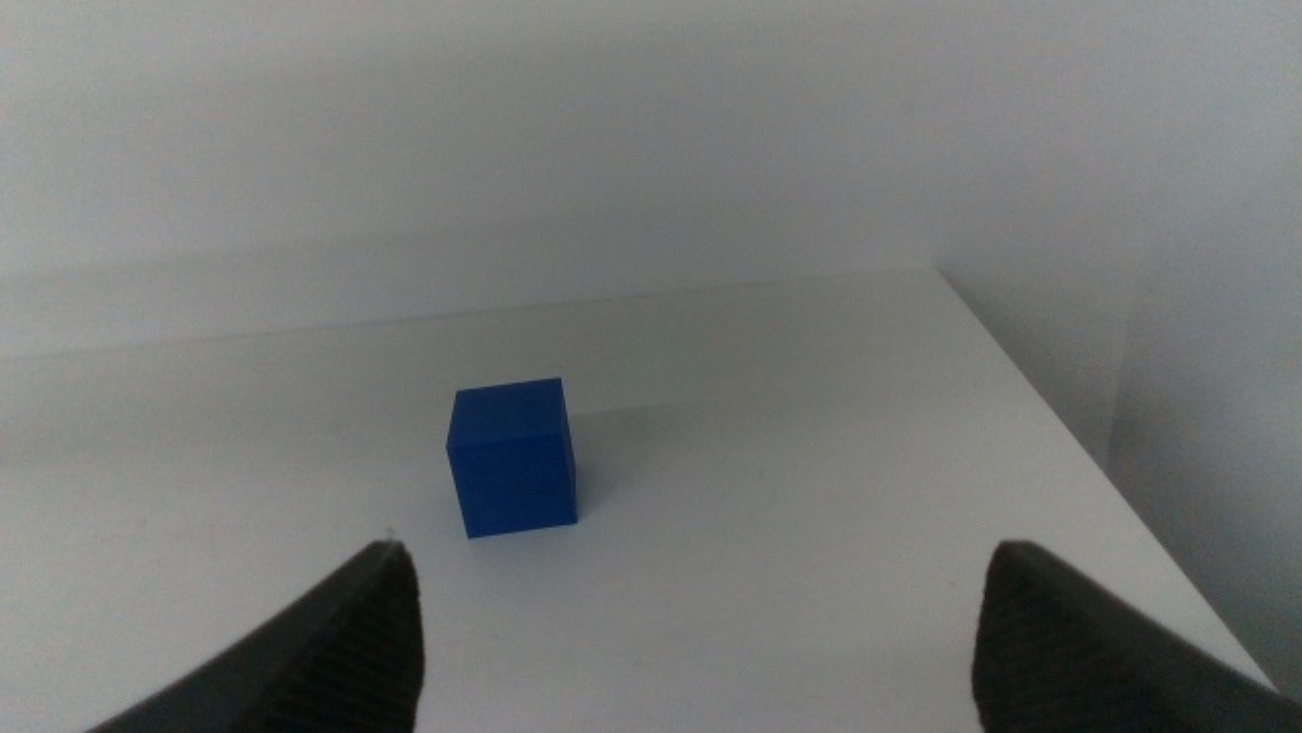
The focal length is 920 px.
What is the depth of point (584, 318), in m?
0.623
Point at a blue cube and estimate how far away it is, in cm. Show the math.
Location: (511, 459)
Endpoints: (501, 386), (520, 529)
Size in the image = sqrt((520 - 501)**2 + (529 - 386)**2) = 144 px
Actual size ~ 6.7 cm
Depth = focal length * actual size / size in the image = 920 * 6.7 / 144 = 42.8 cm
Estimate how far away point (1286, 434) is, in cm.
50.3
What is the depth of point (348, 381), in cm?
56.8
